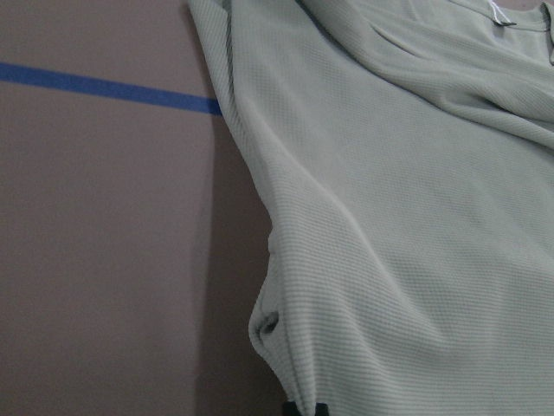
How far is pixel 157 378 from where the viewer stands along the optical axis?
0.542 ft

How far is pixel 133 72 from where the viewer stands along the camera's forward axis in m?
0.213

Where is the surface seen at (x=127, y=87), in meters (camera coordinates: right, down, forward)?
(-0.078, -0.064, 0.209)

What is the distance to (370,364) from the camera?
166 millimetres

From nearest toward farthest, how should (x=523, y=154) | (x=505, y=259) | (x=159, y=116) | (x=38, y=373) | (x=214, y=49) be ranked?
(x=38, y=373), (x=159, y=116), (x=214, y=49), (x=505, y=259), (x=523, y=154)

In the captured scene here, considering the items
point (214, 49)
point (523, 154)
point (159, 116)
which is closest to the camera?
point (159, 116)

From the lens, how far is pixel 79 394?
15.4 cm

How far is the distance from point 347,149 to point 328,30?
0.311 ft

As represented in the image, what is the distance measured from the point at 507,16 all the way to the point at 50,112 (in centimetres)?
39.9

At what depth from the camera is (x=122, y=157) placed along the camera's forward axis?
7.63 inches

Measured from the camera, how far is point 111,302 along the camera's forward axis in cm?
16.9

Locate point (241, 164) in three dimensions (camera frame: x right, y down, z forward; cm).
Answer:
(-1.9, -2.5, 21.6)

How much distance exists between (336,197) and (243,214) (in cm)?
5.4

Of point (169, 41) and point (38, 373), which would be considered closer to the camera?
point (38, 373)

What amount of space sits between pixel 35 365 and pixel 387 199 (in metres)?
0.190

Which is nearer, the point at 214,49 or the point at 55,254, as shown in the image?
the point at 55,254

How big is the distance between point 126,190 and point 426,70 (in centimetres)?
23.1

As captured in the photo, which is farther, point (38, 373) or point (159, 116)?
point (159, 116)

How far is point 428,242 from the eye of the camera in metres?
0.237

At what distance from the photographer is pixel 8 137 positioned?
0.178 m

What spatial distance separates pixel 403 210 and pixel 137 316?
0.158m

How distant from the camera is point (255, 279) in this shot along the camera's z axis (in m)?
0.196

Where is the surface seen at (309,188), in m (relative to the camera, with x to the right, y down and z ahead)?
(0.016, -0.011, 0.196)
